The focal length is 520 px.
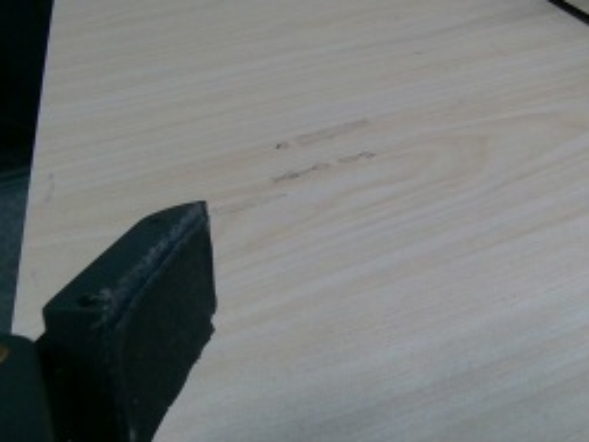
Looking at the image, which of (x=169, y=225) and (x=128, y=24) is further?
(x=128, y=24)

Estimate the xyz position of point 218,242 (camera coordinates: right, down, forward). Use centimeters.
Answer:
(-3.2, 0.9, 23.3)

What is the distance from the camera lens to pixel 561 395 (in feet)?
0.53

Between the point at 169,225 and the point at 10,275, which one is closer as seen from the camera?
the point at 169,225

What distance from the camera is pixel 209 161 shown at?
0.890 ft

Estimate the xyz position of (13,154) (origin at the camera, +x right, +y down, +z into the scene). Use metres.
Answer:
(-0.759, -0.184, 1.513)

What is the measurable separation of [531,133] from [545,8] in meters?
0.15

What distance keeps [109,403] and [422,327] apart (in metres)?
0.14

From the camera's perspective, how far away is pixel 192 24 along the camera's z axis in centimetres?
38.2

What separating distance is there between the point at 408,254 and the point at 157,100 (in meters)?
0.19

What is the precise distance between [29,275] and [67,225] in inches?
1.13

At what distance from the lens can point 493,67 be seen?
0.973 ft

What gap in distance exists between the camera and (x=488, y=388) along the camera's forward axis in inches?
6.62

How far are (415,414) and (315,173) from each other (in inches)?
4.98

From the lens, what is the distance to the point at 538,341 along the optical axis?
0.577ft

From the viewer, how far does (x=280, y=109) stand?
0.29m

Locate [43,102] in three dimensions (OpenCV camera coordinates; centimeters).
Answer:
(-15.0, -7.2, 33.2)

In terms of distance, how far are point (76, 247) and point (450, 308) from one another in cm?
16.5

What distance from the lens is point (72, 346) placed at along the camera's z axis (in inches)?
2.80

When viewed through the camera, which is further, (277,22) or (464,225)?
(277,22)

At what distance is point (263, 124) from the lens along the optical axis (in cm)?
28.7

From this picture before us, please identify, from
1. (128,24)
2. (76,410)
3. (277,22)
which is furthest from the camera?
(128,24)

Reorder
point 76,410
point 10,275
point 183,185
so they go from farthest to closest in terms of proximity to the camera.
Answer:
1. point 10,275
2. point 183,185
3. point 76,410
